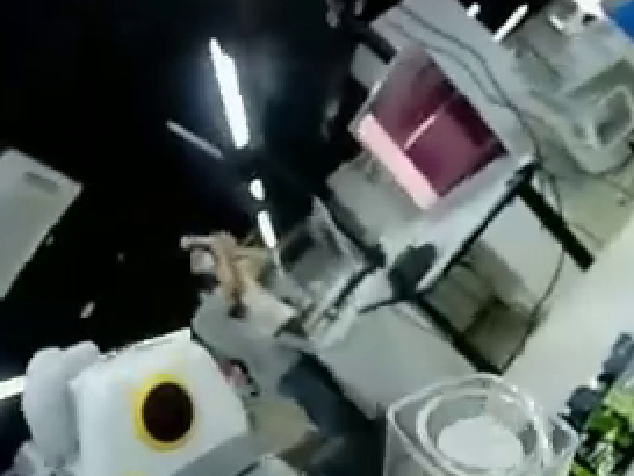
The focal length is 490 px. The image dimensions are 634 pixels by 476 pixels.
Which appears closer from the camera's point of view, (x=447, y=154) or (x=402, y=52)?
(x=402, y=52)

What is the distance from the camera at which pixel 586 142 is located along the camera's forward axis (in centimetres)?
260.2

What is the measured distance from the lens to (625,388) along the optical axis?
0.922ft

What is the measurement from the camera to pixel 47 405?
15.9cm

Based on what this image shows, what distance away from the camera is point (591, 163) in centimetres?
272.2

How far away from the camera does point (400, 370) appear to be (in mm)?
1769

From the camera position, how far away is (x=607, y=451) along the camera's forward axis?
0.25 meters

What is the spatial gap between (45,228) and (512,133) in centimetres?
293.4

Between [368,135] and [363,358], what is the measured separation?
107.2 cm

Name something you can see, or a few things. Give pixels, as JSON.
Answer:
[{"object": "clear cap", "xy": [474, 458]}]

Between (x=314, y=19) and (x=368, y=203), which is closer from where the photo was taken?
(x=314, y=19)

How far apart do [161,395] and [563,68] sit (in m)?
3.67

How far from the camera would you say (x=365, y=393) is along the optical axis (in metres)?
1.78

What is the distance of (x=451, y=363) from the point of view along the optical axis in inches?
68.99

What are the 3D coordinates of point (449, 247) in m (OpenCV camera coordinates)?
(0.166, 0.010, 0.607)

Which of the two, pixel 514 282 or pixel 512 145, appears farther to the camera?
pixel 514 282

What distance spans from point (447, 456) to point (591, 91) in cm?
330.7

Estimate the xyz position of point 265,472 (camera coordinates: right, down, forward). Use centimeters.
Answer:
(-2.5, 9.4, 18.7)
